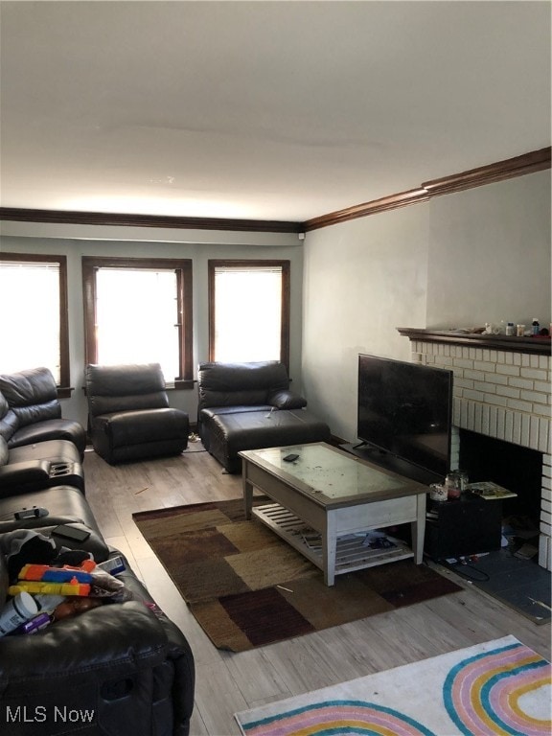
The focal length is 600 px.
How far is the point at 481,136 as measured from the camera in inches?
122

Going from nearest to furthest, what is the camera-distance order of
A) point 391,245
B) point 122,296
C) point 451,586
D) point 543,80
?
point 543,80, point 451,586, point 391,245, point 122,296

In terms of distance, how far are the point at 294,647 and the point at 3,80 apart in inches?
105

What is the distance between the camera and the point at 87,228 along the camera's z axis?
5.83 m

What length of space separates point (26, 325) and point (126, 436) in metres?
1.62

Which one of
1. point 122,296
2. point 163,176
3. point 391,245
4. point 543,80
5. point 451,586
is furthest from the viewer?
point 122,296

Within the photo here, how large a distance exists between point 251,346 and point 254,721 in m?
4.94

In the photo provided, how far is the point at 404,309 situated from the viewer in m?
5.01

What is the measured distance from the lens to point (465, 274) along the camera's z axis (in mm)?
4129

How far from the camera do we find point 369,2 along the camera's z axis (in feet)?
5.52

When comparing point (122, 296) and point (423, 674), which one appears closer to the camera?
point (423, 674)

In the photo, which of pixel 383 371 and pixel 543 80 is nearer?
pixel 543 80

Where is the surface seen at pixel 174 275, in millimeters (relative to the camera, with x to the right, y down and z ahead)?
(-1108, -1014, 6586)

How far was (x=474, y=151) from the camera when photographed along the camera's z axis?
3416 mm

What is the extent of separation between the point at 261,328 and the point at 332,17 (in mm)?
5187

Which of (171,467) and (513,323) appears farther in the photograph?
(171,467)

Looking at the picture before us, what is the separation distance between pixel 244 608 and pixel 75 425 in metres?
2.81

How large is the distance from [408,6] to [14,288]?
5.15 m

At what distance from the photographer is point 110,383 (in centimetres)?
595

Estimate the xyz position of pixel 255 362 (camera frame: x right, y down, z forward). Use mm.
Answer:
(-223, -57, 6500)

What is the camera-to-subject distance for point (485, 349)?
385 cm

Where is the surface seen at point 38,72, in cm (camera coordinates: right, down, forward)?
(-87, -109, 221)

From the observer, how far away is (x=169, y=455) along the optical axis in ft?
19.2
